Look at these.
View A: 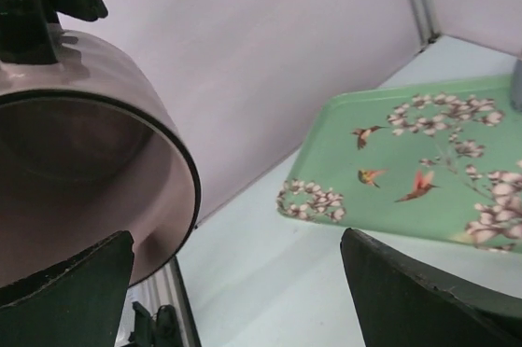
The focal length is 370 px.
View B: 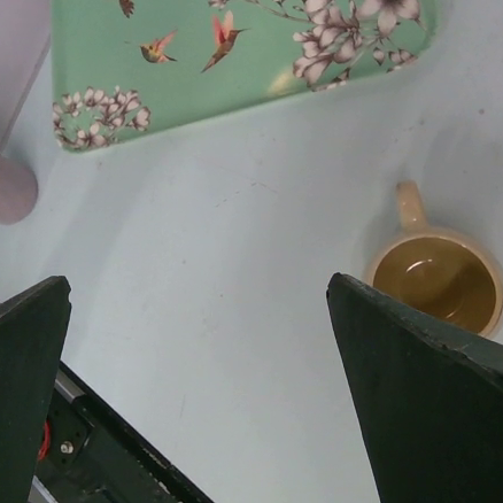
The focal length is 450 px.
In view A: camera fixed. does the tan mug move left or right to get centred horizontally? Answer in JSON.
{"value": "right"}
